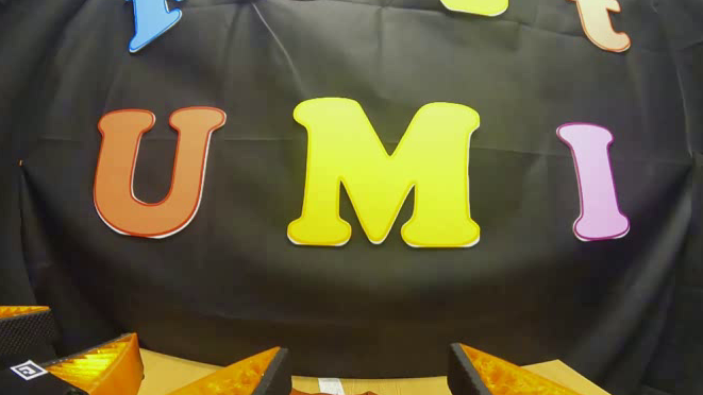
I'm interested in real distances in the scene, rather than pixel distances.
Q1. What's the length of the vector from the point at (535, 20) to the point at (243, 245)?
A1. 93.3 centimetres.

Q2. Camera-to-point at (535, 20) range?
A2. 69.5 centimetres.

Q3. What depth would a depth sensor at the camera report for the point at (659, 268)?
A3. 63.7 centimetres.

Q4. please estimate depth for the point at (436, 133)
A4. 62.2 centimetres.

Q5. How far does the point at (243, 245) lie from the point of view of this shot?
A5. 59.5 centimetres.

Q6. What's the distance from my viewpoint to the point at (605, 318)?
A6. 65.2 centimetres.

